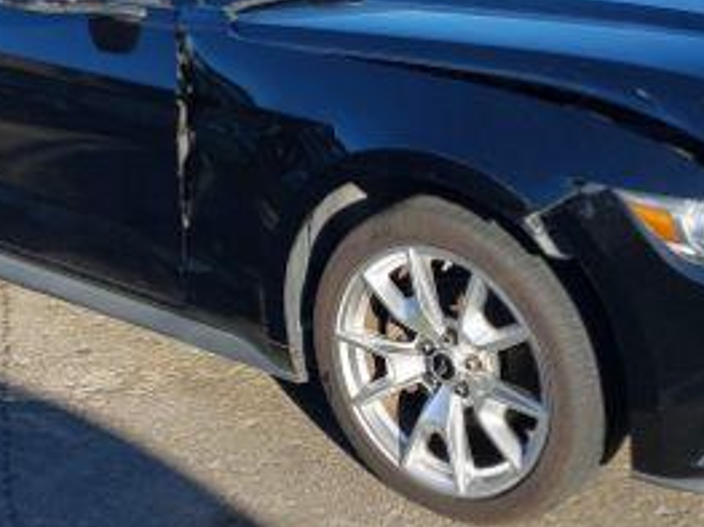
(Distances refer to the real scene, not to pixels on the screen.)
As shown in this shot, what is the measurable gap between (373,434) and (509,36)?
984 millimetres

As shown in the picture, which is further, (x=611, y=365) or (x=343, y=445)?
(x=343, y=445)

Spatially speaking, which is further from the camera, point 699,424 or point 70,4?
point 70,4

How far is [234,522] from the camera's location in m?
3.15

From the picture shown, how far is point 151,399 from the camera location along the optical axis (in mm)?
3731

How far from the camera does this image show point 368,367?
10.5 feet

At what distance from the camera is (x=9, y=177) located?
381 cm

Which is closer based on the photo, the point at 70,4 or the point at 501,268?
the point at 501,268

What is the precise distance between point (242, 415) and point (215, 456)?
0.72ft

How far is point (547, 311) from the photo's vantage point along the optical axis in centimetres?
279

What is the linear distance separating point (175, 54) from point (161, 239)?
48 cm

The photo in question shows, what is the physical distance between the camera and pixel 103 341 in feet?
13.5

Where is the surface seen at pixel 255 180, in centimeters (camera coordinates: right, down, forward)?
(-23, -20, 319)

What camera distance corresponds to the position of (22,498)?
10.8ft

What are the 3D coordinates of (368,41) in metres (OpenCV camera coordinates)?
(0.04, -0.51, 3.06)

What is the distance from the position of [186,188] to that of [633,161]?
3.91 feet

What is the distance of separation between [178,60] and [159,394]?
98 centimetres

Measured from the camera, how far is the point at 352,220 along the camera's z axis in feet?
10.1

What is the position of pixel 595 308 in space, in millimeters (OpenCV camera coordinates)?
(502, 92, 2805)

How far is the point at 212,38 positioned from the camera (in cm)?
325

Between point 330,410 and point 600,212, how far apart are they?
1.18m
